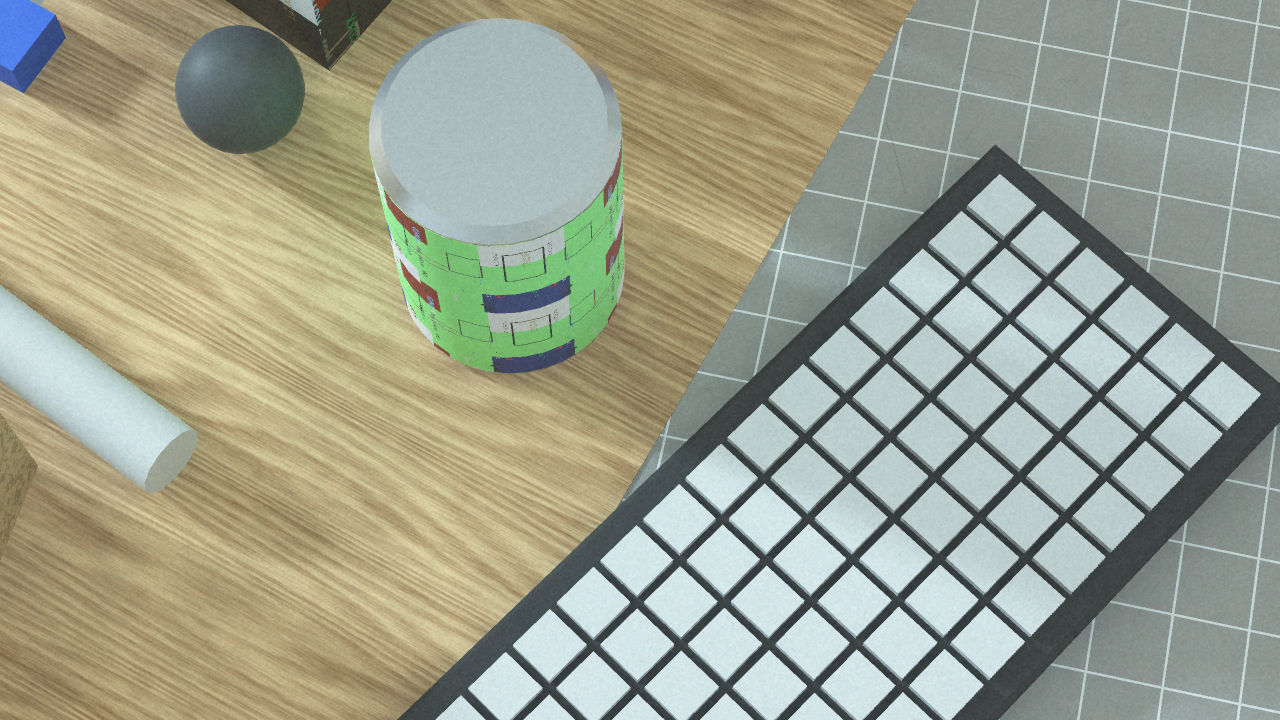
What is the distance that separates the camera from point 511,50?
70.7 centimetres

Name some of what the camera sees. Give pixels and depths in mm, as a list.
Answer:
- can (502, 192): 690 mm

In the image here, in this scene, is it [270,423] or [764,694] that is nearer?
[764,694]

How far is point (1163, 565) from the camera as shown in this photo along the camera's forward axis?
763mm

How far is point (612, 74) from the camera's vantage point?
828 millimetres

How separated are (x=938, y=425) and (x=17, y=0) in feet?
1.129

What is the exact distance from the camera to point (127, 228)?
0.807 m

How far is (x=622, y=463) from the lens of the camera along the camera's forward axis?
2.544 feet

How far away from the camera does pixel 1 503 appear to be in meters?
0.750

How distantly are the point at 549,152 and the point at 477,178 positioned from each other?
0.073 ft

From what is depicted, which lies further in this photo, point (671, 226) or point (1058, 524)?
point (671, 226)

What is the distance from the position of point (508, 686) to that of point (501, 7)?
0.247 meters

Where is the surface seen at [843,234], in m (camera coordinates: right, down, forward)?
(0.068, -0.042, 0.806)

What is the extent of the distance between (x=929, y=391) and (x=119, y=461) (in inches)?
10.14

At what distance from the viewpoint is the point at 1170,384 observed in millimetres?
770

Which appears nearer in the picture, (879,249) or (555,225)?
(555,225)

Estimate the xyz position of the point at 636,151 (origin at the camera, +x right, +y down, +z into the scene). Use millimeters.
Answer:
(-1, -71, 817)

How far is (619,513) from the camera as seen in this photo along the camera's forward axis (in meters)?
0.755
